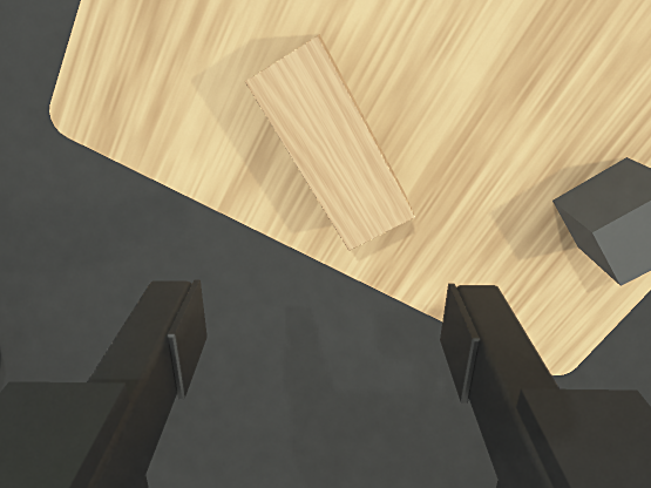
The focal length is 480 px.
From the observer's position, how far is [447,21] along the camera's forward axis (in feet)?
0.78

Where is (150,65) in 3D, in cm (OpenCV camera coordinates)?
(-9.1, -9.4, 24.7)

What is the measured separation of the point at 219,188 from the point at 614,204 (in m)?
0.21

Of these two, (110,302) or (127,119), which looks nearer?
(127,119)

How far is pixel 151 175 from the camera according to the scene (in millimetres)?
273

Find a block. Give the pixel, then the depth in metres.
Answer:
(331, 143), 0.225 metres

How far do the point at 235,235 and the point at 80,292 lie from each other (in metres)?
0.11

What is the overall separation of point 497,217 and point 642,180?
0.238ft

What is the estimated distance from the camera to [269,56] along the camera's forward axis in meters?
0.24

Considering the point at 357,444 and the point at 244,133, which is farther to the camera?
the point at 357,444

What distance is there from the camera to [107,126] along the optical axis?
0.857ft

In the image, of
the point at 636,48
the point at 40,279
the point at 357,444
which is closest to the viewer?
the point at 636,48

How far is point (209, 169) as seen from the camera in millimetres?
271

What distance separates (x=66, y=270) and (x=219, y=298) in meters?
0.10

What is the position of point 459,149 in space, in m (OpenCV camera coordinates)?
(0.074, -0.052, 0.264)

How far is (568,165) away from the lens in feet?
0.88

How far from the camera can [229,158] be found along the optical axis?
268mm

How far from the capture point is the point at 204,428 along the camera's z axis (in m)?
0.35
